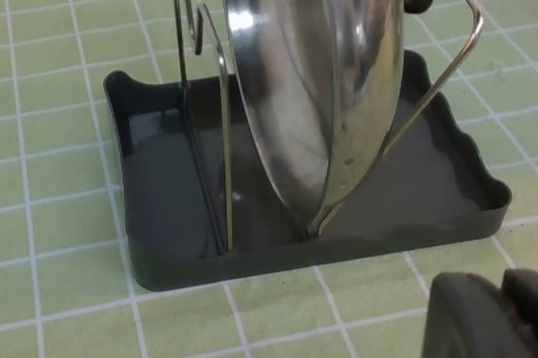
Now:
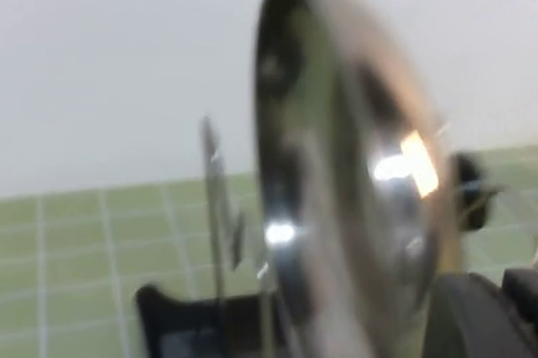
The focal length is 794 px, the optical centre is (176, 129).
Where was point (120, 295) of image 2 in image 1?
[89, 81]
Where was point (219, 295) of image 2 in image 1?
[183, 78]
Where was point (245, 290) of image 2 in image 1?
[208, 73]
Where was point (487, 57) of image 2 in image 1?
out of view
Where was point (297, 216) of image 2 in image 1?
[256, 3]
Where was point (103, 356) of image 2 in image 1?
[77, 136]
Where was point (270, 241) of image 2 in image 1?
[230, 27]
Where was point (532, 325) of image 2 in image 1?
on the gripper
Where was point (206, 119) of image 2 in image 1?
out of view
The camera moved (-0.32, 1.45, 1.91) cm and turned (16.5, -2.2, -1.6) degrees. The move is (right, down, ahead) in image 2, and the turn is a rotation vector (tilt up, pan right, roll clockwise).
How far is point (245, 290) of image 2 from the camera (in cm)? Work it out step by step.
Match in image 1: (208, 73)
Lens distortion: small
Without the rotation = (208, 73) rotated by (-16.5, 2.2, 1.6) degrees = (238, 306)
Disparity in y = 306 − 290 = 16 px
Pixels from centre = 306 − 129 = 177 px
Depth = (focal length × move down − pixels from centre × move ahead) / disparity = (794 × 1.45 − 177 × 1.91) / 16 = (1151.3 − 338.07) / 16 = 813.23 / 16 = 50.8 cm
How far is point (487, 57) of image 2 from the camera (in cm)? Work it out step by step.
Match in image 1: out of view, so can't triangulate
Depth ≈ 62.2 cm
